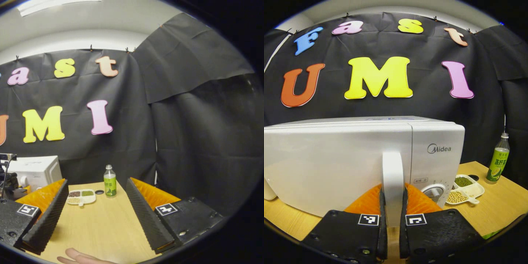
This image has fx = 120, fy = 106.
1. Quick one: depth of the food tray at (81, 196)? Tell me briefly.
49.6cm, roughly.
2. Kindly provide the distance between the food tray at (81, 196) and the spot at (74, 186). Tell me briefly.
17.3cm or so.
3. Tell me the distance between the spot at (109, 74) and the spot at (4, 94). Answer in a sentence.
I'd say 94.2cm.
